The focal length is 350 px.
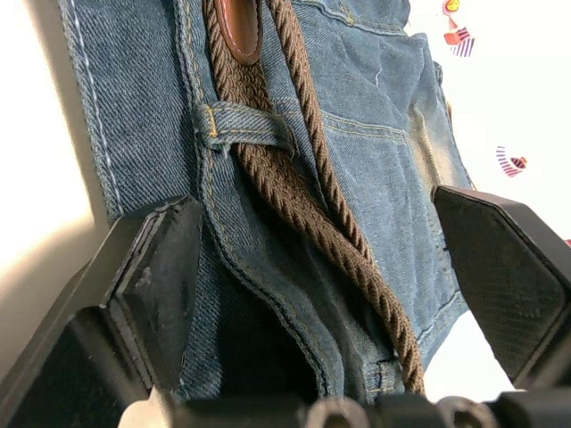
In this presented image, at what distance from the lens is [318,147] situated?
0.12 metres

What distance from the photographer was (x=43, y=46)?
9.0cm

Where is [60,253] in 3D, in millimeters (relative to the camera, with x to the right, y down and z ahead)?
(-53, 11, 82)

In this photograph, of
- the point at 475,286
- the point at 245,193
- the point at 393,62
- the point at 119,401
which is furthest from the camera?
the point at 393,62

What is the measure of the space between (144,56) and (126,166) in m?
0.03

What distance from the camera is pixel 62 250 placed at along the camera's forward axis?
8.3cm

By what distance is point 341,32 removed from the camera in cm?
23.1

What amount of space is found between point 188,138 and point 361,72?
18.4cm

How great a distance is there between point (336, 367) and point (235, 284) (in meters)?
0.04

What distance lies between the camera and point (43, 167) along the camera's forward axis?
0.08m

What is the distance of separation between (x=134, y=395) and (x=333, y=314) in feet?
0.22

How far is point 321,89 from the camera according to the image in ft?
0.64

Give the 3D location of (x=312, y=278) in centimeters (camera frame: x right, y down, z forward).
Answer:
(0.9, 2.3, 11.7)

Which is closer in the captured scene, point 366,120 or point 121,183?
point 121,183

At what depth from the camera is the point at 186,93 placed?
0.11 m

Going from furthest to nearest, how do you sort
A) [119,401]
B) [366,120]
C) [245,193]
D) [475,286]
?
[366,120], [245,193], [475,286], [119,401]

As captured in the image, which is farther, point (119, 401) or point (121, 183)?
point (121, 183)

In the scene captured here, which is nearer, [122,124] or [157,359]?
[157,359]

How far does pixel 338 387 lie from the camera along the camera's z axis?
98mm

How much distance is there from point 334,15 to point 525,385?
0.739 feet

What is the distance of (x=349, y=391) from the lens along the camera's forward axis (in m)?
0.10

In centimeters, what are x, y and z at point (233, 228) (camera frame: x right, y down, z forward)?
(-1.6, 0.6, 10.5)
